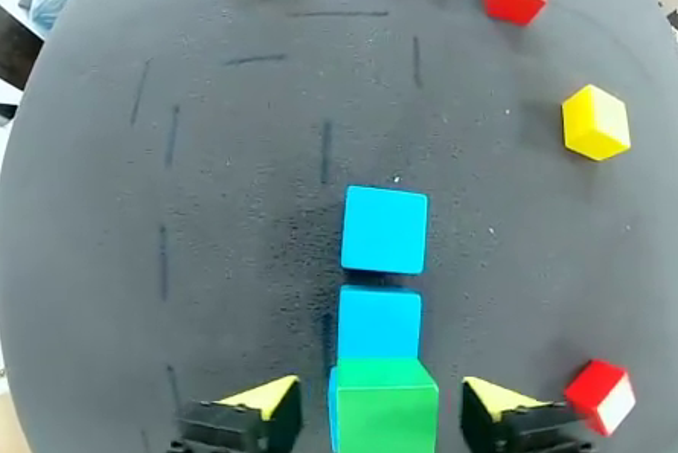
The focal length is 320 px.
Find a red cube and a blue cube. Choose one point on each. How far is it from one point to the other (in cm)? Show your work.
Red cube: at (523, 3), depth ≈ 13.4 cm
Blue cube: at (384, 232), depth ≈ 11.6 cm
Difference across the image ≈ 17.0 cm
Depth difference = 13.4 - 11.6 = 1.8 cm
Distance = sqrt(difference across the image^2 + depth difference^2) = sqrt(17.0^2 + 1.8^2) = 17.1 cm
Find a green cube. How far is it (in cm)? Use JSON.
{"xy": [387, 398], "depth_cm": 8.6}
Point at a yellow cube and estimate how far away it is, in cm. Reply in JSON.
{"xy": [594, 116], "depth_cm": 12.7}
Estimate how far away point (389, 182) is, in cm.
14.6
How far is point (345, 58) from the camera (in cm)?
14.5
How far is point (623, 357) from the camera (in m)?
0.16
